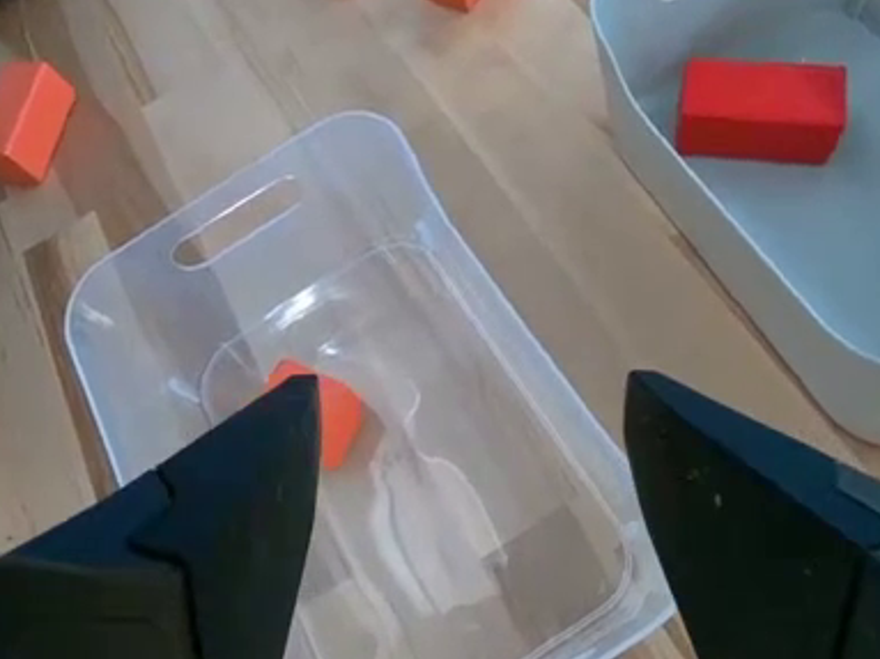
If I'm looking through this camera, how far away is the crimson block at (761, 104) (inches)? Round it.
11 in

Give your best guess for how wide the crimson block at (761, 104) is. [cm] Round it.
4 cm

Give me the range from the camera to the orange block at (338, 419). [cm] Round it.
29 cm

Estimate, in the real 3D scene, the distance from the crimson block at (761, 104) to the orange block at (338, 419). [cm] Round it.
21 cm

